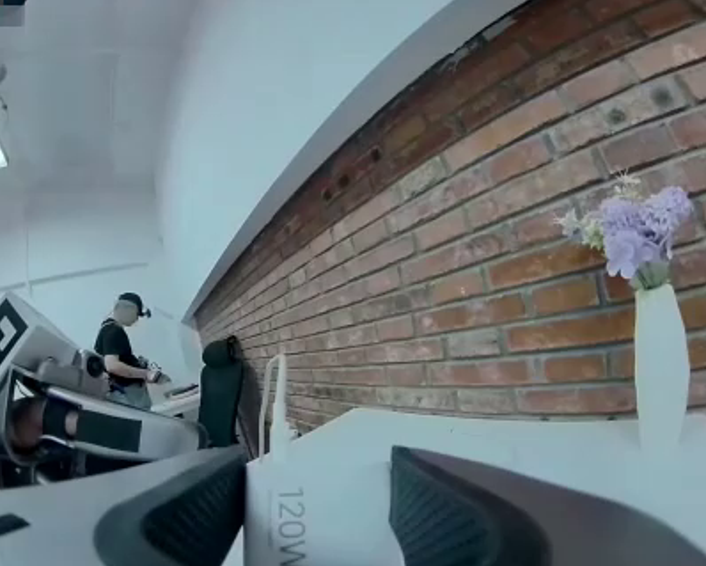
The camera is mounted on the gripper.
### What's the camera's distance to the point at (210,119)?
Roughly 1043 millimeters.

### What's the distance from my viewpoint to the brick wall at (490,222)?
It's roughly 476 millimeters from the lens.

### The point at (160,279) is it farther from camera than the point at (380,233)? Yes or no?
Yes

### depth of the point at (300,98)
That's 586 millimeters.

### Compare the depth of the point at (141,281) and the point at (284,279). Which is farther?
The point at (141,281) is further.

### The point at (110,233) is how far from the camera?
I'd say 2177 millimeters.

